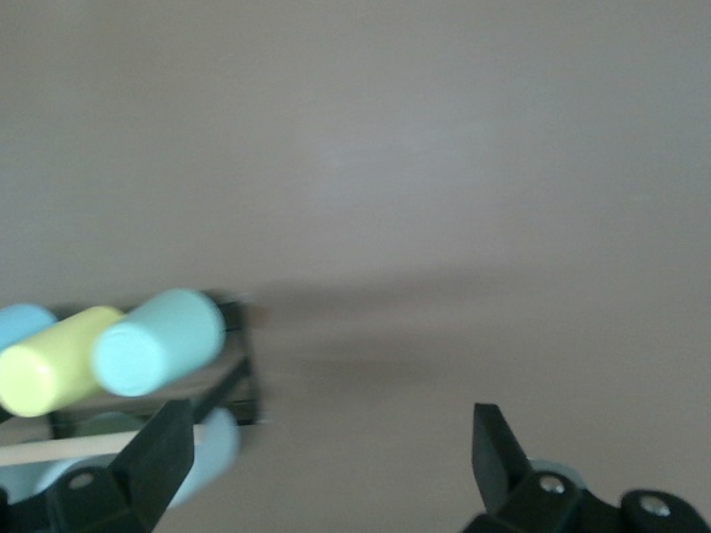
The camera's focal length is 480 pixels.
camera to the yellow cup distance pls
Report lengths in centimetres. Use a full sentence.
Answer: The depth of the yellow cup is 34.7 centimeters.
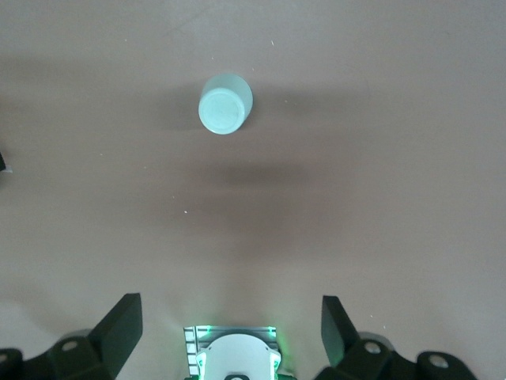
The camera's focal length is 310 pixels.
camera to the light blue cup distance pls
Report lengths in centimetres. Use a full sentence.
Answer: The depth of the light blue cup is 36.6 centimeters.
